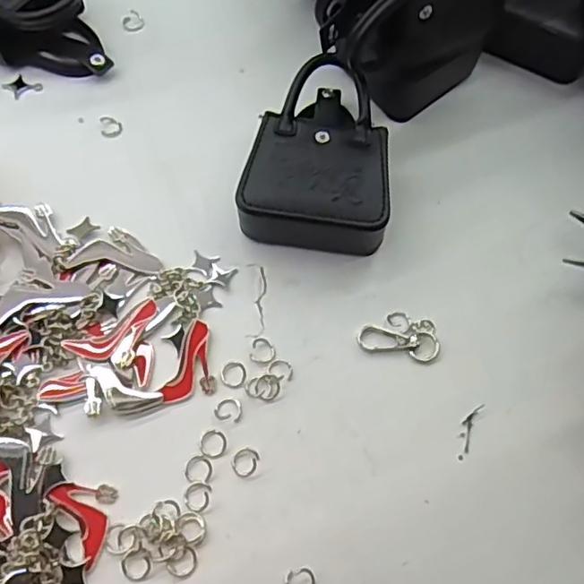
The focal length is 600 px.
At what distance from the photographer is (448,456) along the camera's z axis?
27.6 cm

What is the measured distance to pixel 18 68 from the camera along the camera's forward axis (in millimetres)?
369

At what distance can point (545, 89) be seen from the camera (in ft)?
1.247

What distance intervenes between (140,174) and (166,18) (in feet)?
0.414

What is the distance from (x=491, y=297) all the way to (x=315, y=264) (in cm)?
9.3

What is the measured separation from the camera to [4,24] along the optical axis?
0.343m

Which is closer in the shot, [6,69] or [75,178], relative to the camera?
[75,178]

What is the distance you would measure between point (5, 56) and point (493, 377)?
0.333 metres

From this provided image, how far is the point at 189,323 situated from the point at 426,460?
13.1 cm

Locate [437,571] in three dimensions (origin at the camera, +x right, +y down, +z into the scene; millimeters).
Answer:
(62, 119, 254)

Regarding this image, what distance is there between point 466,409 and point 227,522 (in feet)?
0.401

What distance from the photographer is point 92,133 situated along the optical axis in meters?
0.352

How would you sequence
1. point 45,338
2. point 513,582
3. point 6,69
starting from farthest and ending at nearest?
point 6,69, point 45,338, point 513,582

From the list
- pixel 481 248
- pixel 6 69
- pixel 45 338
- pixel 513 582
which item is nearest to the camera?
pixel 513 582

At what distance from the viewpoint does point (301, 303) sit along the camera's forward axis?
1.010ft

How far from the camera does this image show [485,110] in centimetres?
37.2

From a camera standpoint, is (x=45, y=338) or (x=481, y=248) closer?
(x=45, y=338)

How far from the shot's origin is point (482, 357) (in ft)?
0.966

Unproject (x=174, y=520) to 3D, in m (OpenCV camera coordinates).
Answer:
(-0.051, 0.099, 0.258)

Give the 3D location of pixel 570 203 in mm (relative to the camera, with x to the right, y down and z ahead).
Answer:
(160, -51, 343)

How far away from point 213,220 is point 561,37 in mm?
235

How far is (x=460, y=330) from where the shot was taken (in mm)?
300
